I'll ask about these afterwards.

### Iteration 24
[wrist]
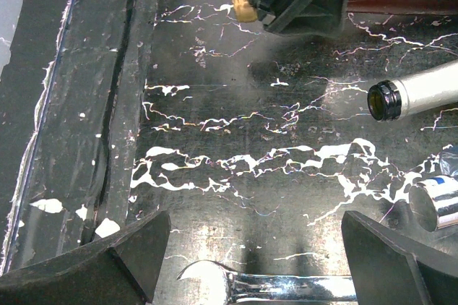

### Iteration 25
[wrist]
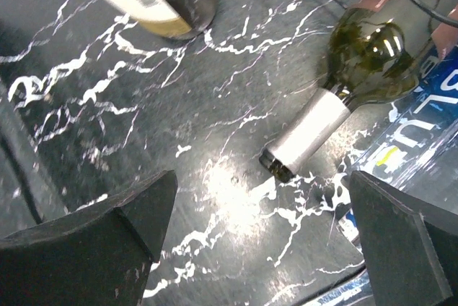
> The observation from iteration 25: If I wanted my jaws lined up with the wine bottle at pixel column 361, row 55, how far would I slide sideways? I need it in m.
0.07 right

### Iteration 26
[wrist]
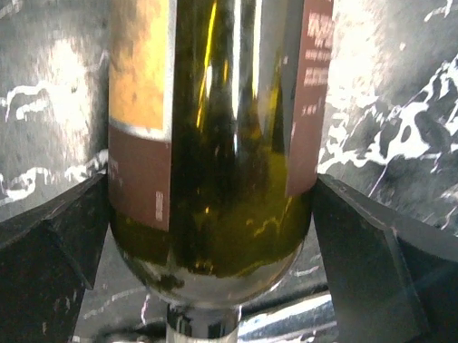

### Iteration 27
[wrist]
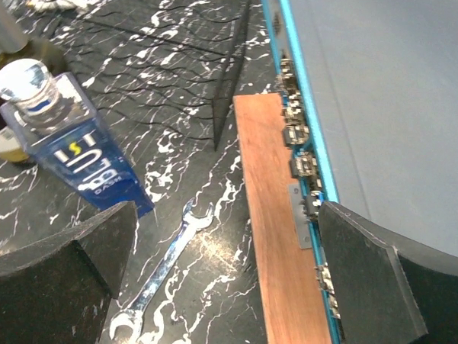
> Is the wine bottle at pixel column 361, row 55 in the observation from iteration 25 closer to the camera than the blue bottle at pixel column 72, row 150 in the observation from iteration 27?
Yes
